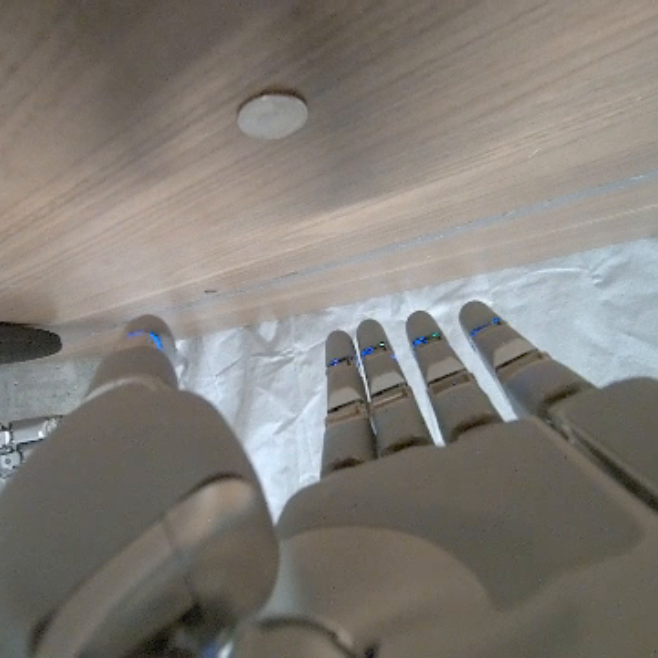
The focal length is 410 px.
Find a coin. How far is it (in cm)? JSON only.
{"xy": [271, 116], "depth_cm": 14.0}
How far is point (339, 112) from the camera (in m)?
0.145
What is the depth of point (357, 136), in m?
0.163
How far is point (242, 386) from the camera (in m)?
0.752
